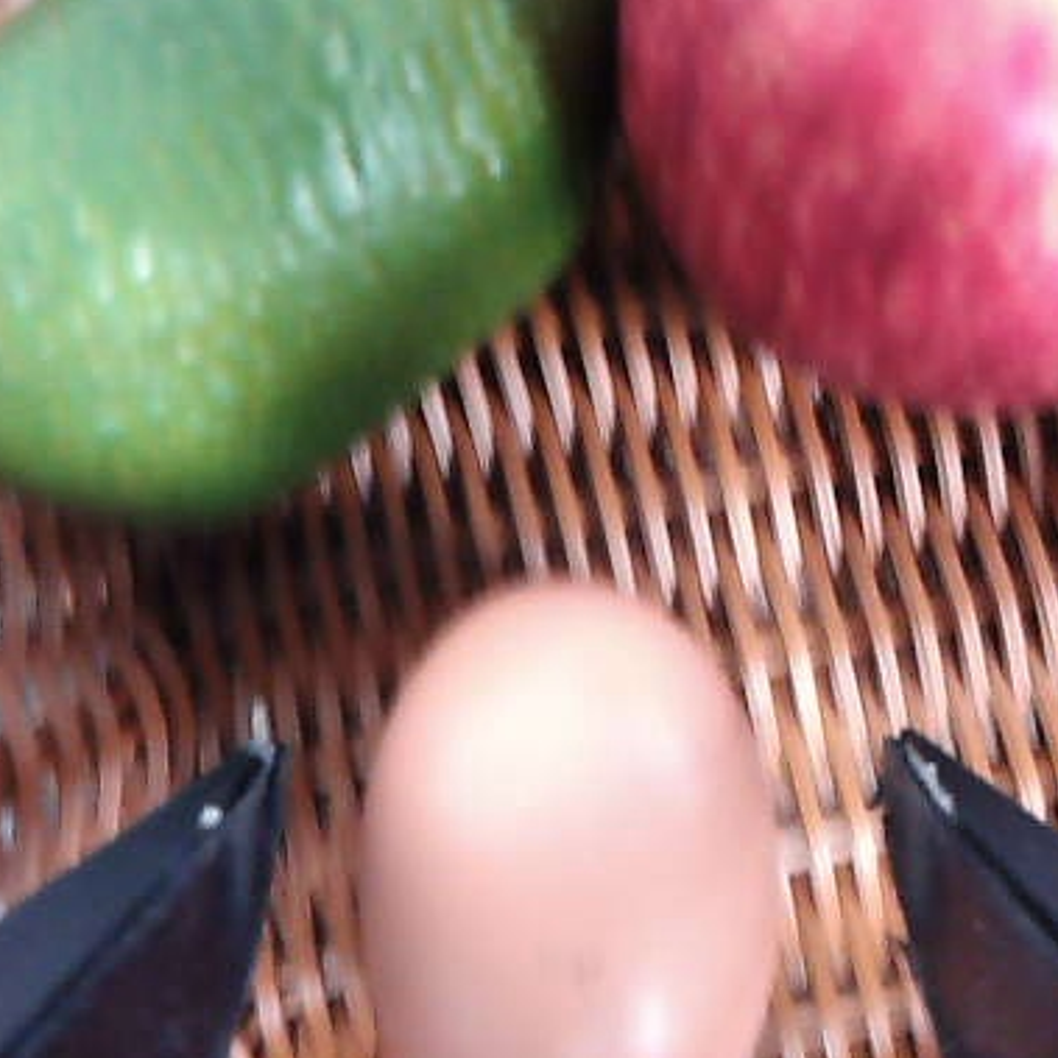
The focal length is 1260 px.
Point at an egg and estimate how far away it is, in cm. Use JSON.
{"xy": [570, 889], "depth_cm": 11.8}
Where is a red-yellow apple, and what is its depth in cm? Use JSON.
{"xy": [997, 82], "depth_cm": 9.1}
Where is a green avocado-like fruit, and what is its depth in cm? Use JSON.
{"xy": [272, 157], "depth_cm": 10.8}
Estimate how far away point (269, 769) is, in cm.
11.7
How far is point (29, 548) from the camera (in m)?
0.144
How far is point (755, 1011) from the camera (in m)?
0.126
